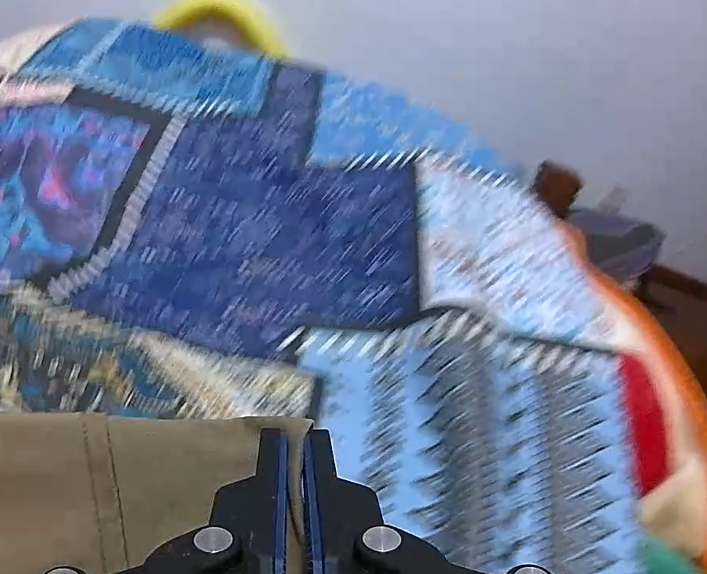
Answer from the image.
Input: Distance of the surface at (638, 515) from the lens in cm? Roughly is fine.
Output: 20 centimeters
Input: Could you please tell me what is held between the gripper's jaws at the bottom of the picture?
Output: A piece of tan fabric
Input: Between the surface at (508, 330) and the surface at (140, 214), which is at greater depth?
Output: The surface at (140, 214)
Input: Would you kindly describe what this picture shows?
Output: A gripper holds the edge of a piece of tan fabric in front of a colorful patchwork cloth, with a pale wall behind.
Input: For this photo, is the surface at (442, 508) or the surface at (0, 16) closer to the camera?
Output: The surface at (442, 508)
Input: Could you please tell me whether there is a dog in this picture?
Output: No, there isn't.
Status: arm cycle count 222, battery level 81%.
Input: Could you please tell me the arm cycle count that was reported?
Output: 222 cycles
Input: Which one is more in the foreground, the surface at (272, 212) or the point seen at (458, 435)?
Output: The point seen at (458, 435)
